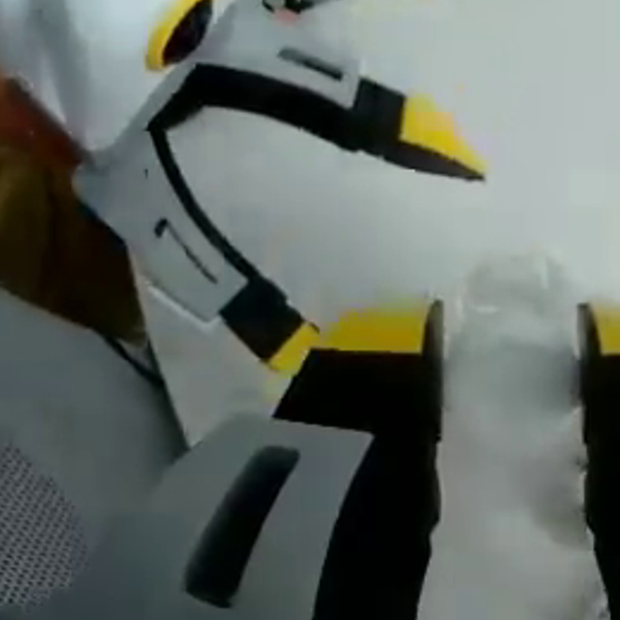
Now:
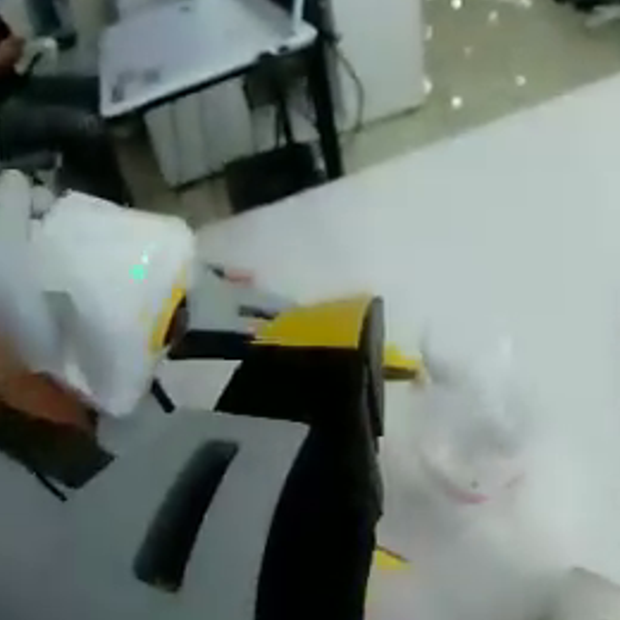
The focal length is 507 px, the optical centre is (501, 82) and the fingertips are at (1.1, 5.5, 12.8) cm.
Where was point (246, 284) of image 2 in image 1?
[294, 23]
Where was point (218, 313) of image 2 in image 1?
[257, 48]
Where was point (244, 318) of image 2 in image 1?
[286, 63]
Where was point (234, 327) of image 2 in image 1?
[274, 73]
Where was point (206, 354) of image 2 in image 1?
[236, 103]
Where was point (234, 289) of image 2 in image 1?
[280, 25]
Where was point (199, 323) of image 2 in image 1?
[230, 58]
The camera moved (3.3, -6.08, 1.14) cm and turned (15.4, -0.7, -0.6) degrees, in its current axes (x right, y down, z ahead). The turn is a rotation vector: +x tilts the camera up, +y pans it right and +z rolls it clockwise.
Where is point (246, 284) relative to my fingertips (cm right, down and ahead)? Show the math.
Same point in image 1: (294, 23)
Lens distortion: too large to triangulate
Depth by eye ≈ 19.7 cm
Right of the camera ≈ -11.6 cm
Down from the camera ≈ 9.2 cm
From the fingertips = (right, down, depth) − fingertips = (-11.6, 9.2, 19.7) − (1.1, 5.5, 12.8) = (-12.7, 3.7, 6.9) cm
Would closing now pinch that exact spot? no
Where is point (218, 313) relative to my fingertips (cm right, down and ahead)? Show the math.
Same point in image 1: (257, 48)
Lens distortion: too large to triangulate
Depth by eye ≈ 17.5 cm
Right of the camera ≈ -12.1 cm
Down from the camera ≈ 9.9 cm
From the fingertips = (right, down, depth) − fingertips = (-12.1, 9.9, 17.5) − (1.1, 5.5, 12.8) = (-13.2, 4.4, 4.7) cm
Would closing now pinch that exact spot? no
